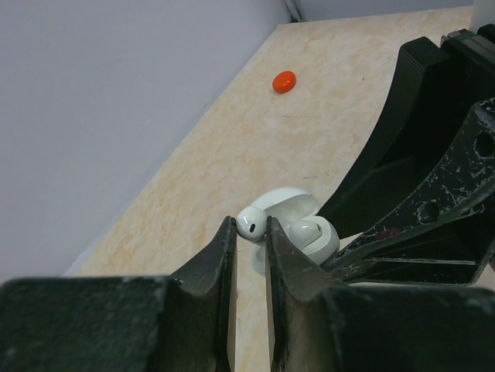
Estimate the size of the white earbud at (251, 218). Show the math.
True span ≈ 1.6 cm
Endpoints: (251, 205), (251, 240)
Span in the image = 240 - 205 = 35 px
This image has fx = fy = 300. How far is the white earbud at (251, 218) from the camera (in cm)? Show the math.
Distance from the camera = focal length * true span / span in the image = 300 * 1.6 / 35 = 13.7 cm
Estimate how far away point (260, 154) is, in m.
0.539
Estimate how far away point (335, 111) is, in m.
0.501
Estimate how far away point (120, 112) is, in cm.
61.2
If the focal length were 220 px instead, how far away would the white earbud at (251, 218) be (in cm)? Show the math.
Distance from the camera = focal length * true span / span in the image = 220 * 1.6 / 35 = 10.1 cm
